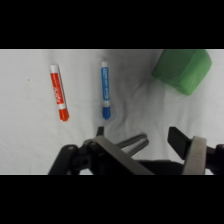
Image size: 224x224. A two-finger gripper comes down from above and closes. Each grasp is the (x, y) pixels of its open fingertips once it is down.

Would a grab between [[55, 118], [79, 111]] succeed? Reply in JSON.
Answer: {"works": false, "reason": "off_balance"}

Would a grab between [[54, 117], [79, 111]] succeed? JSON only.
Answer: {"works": false, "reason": "off_balance"}

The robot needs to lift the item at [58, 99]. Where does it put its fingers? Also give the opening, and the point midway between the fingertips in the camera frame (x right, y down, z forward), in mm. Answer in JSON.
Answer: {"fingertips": [[51, 95], [68, 92]], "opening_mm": 40, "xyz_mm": [-121, -45, 281]}

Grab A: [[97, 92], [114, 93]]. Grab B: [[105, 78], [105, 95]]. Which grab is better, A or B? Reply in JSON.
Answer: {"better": "A", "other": "too_narrow"}

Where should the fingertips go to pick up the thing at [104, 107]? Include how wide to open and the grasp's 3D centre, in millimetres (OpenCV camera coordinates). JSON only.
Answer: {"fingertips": [[97, 91], [114, 91]], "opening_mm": 38, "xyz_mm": [-15, -51, 279]}

